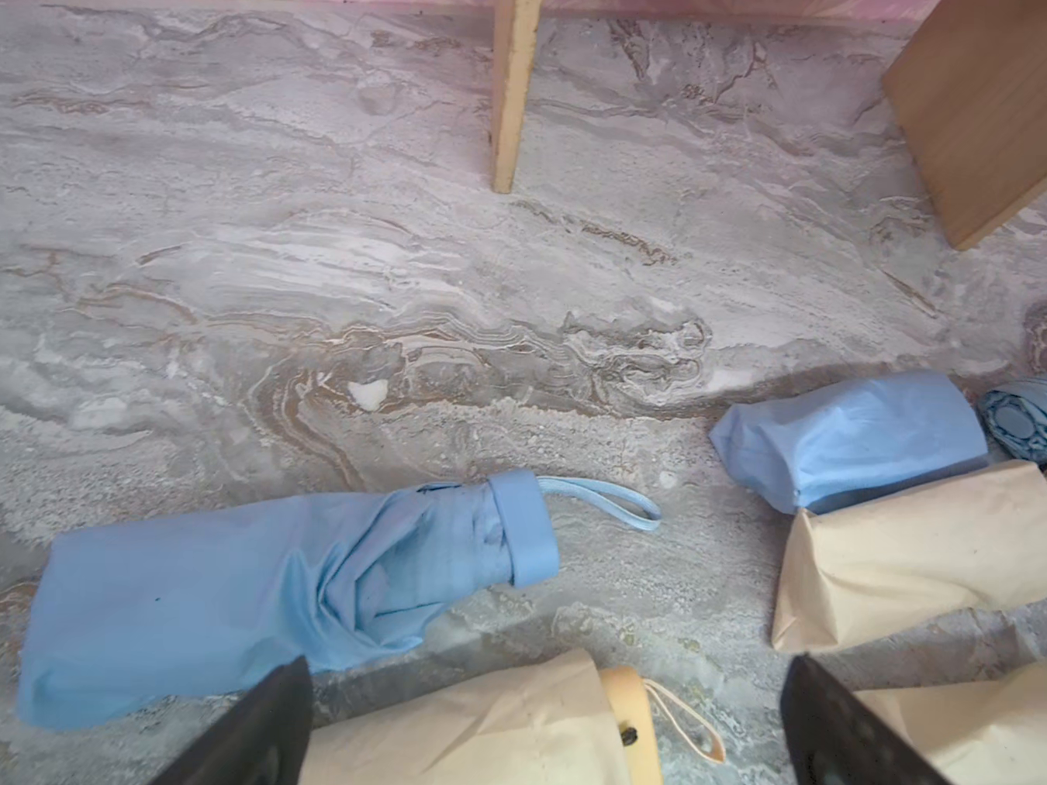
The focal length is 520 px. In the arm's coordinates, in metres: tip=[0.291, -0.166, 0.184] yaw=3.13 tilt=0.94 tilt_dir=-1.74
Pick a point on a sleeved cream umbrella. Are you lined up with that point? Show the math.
Sleeved cream umbrella: pixel (468, 762)
Where the gripper would land if lowered straight down: (472, 672)
Gap right in the picture ≈ -0.004 m
Gap up in the picture ≈ -0.027 m
Picture right, in the arm's axes = (cos(yaw), sin(yaw)) = (cos(3.13), sin(3.13)) = (-1.000, 0.012)
Picture up, in the arm's axes = (-sin(yaw), cos(yaw)) = (-0.012, -1.000)
Move = gap right · picture right + gap up · picture up = -0.004 · (-1.000, 0.012) + (-0.027) · (-0.012, -1.000) = (0.004, 0.027) m
Goal = tip + move = (0.291, -0.166) + (0.004, 0.027) = (0.295, -0.139) m
Distance to move = √(0.004² + 0.027²) = 0.027 m
Lined up (within 0.02 m)? 0.027 ≥ 0.02, so no
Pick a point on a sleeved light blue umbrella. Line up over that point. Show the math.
Sleeved light blue umbrella: pixel (257, 592)
Where the gripper would land if lowered straight down: (472, 672)
Gap right in the picture ≈ -0.087 m
Gap up in the picture ≈ 0.027 m
Picture right, in the arm's axes = (cos(yaw), sin(yaw)) = (cos(3.13), sin(3.13)) = (-1.000, 0.012)
Picture up, in the arm's axes = (-sin(yaw), cos(yaw)) = (-0.012, -1.000)
Move = gap right · picture right + gap up · picture up = -0.087 · (-1.000, 0.012) + 0.027 · (-0.012, -1.000) = (0.087, -0.028) m
Goal = tip + move = (0.291, -0.166) + (0.087, -0.028) = (0.378, -0.194) m
Distance to move = √(0.087² + (-0.028)²) = 0.091 m
Lined up before moving (within 0.02 m)? 0.091 ≥ 0.02, so no
